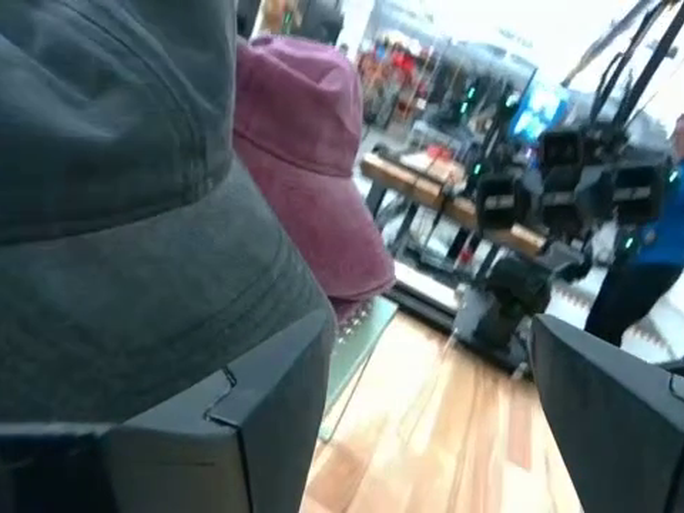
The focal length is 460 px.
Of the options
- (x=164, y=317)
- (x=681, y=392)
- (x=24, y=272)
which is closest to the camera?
(x=681, y=392)

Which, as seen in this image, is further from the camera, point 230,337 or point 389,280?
point 389,280

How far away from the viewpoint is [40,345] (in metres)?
0.134

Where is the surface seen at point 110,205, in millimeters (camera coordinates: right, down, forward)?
(-75, -17, 159)

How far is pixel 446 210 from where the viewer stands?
5.418ft

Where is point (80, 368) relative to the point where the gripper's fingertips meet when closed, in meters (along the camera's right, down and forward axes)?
(-0.095, 0.012, 0.029)

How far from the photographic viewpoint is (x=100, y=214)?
15.7 cm

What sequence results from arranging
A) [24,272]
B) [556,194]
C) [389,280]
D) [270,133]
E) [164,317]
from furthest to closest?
[556,194], [389,280], [270,133], [164,317], [24,272]

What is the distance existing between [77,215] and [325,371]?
100 mm

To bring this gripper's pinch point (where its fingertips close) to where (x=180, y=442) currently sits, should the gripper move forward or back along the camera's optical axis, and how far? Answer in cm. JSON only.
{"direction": "back", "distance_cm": 6.1}

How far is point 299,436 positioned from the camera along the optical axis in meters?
0.083

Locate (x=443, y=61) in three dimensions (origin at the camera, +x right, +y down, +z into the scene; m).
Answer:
(0.806, -1.531, 3.567)

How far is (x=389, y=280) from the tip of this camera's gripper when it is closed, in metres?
0.212

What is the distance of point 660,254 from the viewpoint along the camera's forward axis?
6.100 ft

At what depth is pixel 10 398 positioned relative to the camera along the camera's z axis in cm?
12.9

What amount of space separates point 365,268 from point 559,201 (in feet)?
0.995

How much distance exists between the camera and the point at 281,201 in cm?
27.1

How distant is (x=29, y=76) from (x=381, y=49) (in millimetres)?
3911

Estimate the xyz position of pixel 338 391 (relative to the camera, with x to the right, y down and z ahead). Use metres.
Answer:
(-0.001, 0.081, 0.279)

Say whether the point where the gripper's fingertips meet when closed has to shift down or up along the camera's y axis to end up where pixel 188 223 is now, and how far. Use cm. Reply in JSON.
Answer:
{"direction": "up", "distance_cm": 3.3}

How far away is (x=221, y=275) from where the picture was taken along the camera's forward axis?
0.184 metres

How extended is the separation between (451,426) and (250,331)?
0.396 meters

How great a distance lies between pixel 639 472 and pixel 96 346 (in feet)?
0.455

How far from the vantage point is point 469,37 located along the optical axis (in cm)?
368.1

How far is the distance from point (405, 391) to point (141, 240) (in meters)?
0.432

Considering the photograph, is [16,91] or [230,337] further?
[230,337]

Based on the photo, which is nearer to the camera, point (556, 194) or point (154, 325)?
point (154, 325)
